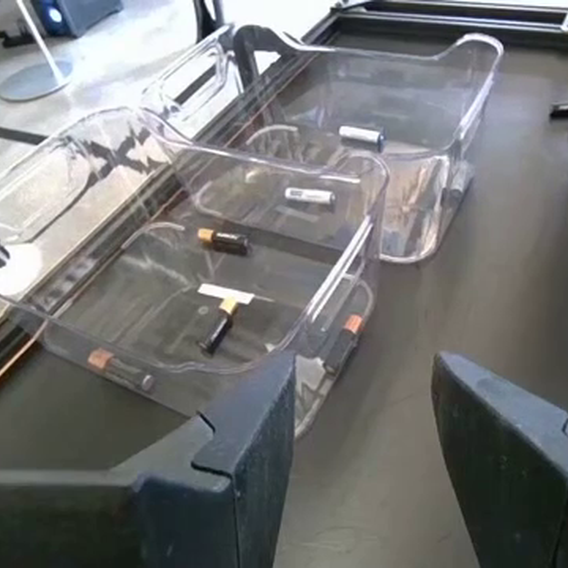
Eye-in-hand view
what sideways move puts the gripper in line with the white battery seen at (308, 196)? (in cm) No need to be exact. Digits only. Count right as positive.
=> -2
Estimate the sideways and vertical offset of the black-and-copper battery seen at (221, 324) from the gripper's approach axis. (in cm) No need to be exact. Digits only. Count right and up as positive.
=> -8, -9
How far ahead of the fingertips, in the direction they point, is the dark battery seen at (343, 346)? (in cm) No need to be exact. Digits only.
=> 21
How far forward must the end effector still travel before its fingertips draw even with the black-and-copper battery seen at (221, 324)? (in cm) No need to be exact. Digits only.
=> 24
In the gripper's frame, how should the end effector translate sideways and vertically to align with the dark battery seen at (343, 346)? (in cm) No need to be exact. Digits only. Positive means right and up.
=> 1, -10
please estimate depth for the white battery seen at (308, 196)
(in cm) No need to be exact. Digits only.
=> 38
